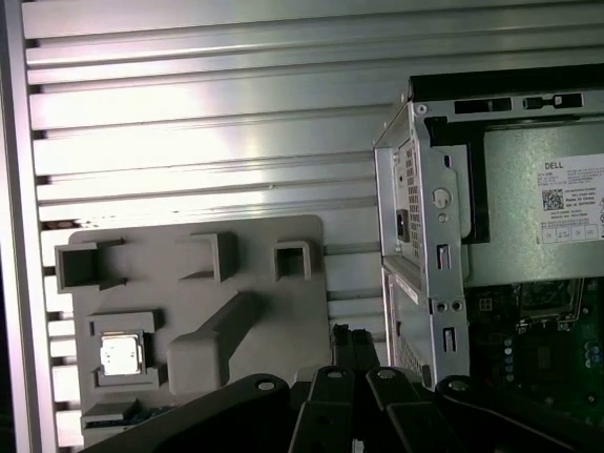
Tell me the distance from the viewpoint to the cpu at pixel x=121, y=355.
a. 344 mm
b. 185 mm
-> a
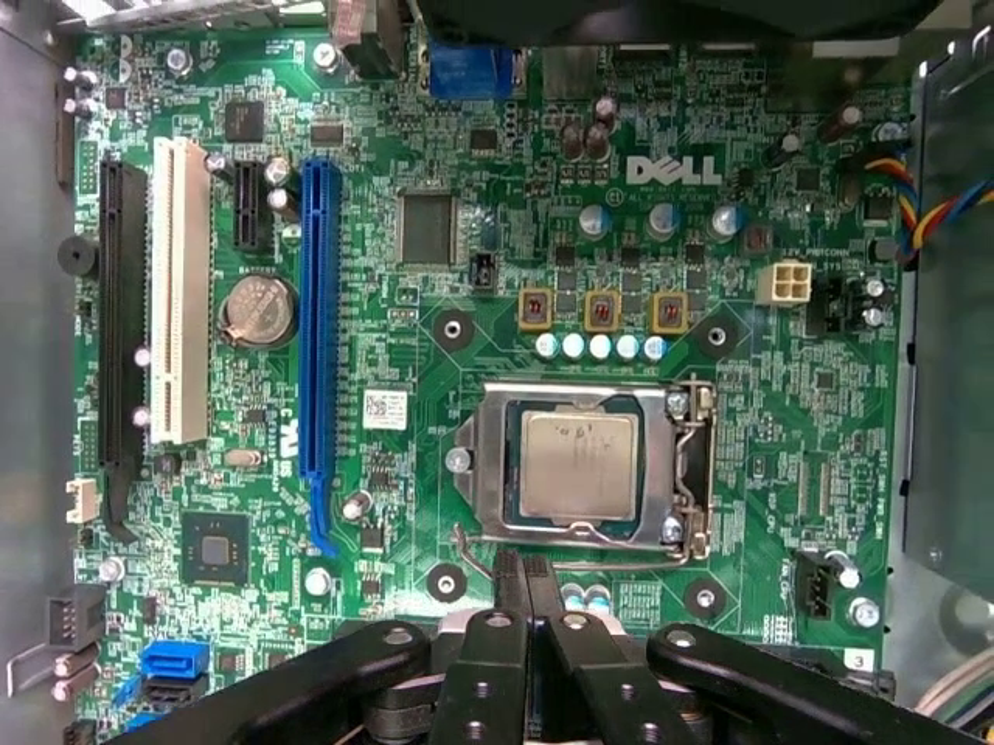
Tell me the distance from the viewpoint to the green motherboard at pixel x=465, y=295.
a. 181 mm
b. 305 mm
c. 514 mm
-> a
